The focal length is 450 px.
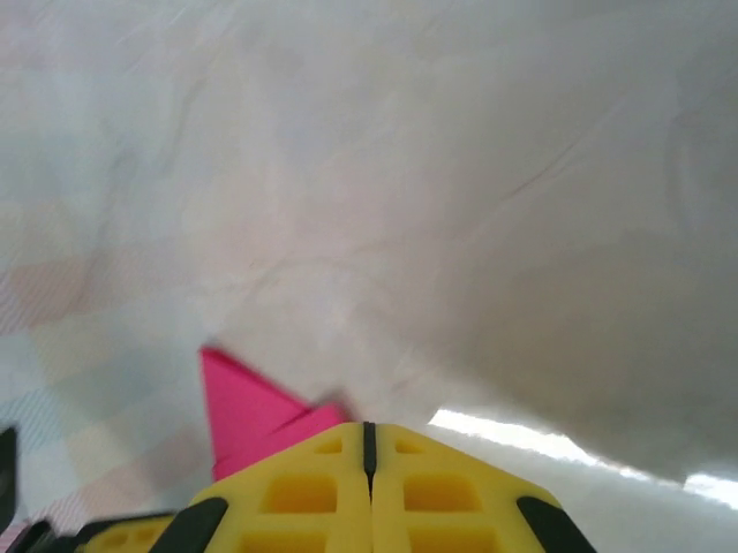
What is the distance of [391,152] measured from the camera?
100 millimetres

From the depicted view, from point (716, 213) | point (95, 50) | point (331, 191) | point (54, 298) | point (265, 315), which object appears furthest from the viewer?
point (54, 298)

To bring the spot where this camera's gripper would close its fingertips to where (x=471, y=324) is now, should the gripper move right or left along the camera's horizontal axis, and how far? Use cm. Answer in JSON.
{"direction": "right", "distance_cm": 2.2}

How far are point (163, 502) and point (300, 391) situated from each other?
176 millimetres

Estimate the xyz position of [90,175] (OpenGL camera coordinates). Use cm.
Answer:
(-12.1, 4.6, -20.0)

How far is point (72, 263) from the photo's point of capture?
0.245 metres

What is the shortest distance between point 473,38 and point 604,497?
0.093m

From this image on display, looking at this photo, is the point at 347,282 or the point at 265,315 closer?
the point at 347,282

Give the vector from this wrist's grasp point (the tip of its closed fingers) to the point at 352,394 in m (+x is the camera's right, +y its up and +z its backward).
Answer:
(-0.005, 0.002, -0.037)

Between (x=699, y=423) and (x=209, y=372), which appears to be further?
(x=209, y=372)

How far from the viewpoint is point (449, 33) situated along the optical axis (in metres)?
0.085

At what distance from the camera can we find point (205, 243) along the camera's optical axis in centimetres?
15.6

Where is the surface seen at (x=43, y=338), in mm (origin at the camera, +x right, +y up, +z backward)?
(-231, -43, -323)

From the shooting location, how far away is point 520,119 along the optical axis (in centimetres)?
8.1

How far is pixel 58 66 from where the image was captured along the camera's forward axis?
189mm

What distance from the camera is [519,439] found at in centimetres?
9.9

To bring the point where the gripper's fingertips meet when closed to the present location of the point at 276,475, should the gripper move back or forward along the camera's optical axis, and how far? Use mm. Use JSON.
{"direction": "back", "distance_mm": 23}

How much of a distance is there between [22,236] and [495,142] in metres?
0.317

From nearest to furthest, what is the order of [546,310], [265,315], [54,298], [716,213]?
[716,213] < [546,310] < [265,315] < [54,298]

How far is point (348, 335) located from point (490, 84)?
0.234 ft

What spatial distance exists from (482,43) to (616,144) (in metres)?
0.030

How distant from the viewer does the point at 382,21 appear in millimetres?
92

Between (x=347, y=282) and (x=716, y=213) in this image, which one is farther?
(x=347, y=282)

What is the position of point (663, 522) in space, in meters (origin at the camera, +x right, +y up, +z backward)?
(0.057, -0.046, -0.085)

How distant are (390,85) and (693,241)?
0.207 feet

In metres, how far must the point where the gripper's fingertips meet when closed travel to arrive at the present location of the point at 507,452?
0.033

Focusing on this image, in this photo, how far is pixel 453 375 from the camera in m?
0.106
